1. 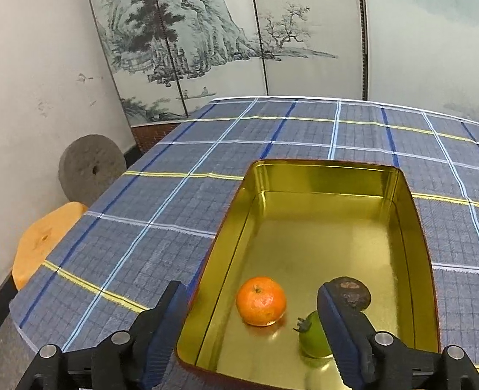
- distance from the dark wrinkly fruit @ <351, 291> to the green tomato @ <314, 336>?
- around 1.9 inches
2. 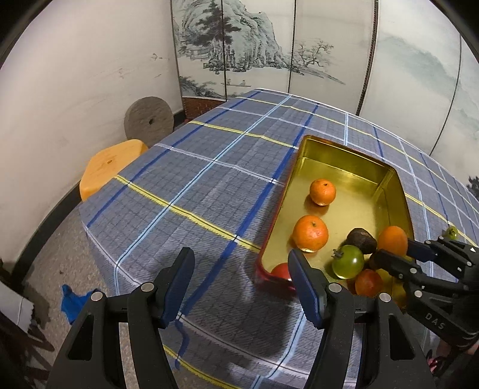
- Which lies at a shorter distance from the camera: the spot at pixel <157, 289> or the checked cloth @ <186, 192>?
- the spot at pixel <157, 289>
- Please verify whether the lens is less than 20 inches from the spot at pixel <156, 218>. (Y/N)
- Y
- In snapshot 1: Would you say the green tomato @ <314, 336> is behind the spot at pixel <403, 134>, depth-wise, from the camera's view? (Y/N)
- N
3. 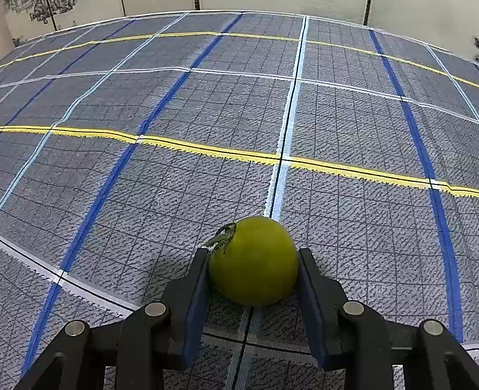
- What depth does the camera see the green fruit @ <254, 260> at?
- around 3.8 inches
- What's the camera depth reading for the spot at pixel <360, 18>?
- around 23.0 inches
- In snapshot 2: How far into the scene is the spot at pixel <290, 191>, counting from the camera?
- around 10.0 inches
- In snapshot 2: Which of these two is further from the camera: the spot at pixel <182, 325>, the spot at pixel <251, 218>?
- the spot at pixel <251, 218>
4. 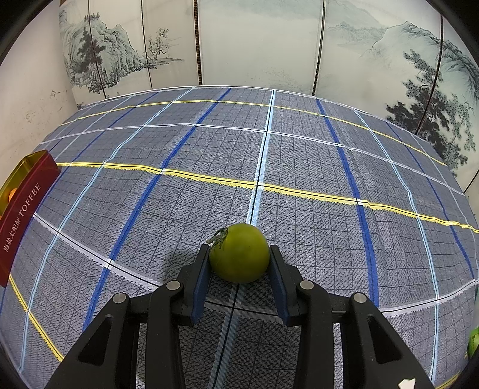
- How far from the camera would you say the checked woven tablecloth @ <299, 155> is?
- around 8.0 inches
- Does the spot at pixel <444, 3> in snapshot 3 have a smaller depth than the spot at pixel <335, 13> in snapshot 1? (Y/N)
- Y
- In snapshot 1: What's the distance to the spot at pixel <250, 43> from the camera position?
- around 41.6 inches
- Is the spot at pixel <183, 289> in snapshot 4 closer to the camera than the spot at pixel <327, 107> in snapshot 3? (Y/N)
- Y
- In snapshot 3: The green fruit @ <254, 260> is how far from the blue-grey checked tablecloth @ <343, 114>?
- around 6.0 inches
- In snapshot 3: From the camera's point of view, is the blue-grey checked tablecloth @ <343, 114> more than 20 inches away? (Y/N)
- N
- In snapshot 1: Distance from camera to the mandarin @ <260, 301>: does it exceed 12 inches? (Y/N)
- N
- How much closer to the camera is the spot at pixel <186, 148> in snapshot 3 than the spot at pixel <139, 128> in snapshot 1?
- 58.0 inches
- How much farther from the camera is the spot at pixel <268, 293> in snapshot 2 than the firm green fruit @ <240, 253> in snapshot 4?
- 2.7 inches
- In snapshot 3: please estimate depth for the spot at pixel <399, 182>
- around 6.0 inches
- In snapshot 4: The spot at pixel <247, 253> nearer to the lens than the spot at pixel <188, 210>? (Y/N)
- Y
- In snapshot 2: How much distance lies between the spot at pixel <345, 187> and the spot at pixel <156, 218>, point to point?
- around 11.2 inches
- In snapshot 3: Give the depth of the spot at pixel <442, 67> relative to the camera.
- around 10.8 inches
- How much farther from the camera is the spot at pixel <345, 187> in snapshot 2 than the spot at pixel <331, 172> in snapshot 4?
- 2.9 inches
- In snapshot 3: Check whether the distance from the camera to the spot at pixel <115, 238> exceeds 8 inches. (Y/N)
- N
